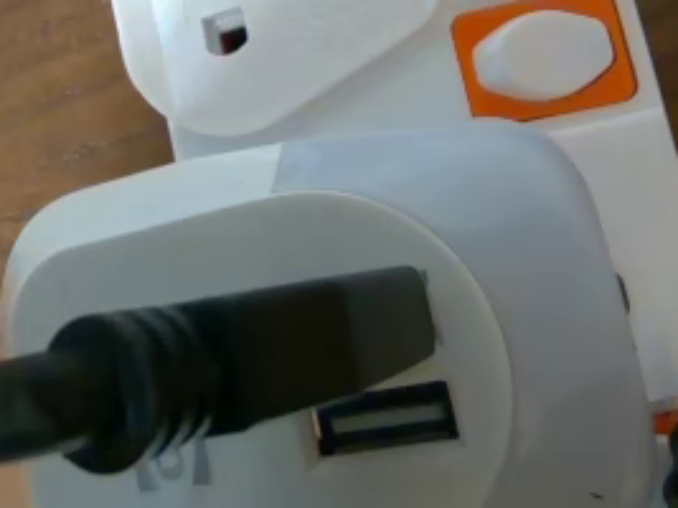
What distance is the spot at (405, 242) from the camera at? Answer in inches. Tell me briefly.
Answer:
3.0 inches.
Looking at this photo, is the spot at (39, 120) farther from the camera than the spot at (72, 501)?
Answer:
Yes.
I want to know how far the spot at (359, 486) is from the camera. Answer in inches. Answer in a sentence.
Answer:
The camera is 3.1 inches from the spot at (359, 486).
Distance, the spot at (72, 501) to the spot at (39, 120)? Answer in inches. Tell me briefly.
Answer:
3.5 inches or so.
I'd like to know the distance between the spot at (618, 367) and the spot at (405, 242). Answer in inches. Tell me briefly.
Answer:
~0.8 inches
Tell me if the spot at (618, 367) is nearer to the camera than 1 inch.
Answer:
No.
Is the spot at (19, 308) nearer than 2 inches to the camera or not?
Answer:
No.
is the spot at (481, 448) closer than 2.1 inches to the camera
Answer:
No.
